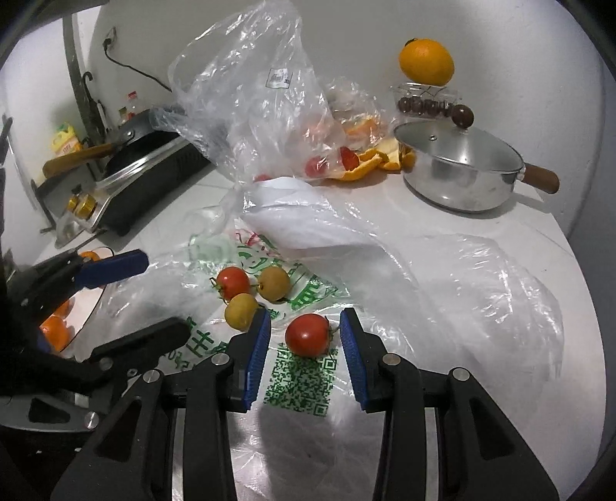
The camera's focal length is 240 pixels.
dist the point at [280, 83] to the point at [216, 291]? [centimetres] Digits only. 25.4
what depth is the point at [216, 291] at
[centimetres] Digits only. 19.8
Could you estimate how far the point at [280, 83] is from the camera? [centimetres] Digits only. 24.2
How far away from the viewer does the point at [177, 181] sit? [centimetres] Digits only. 39.9
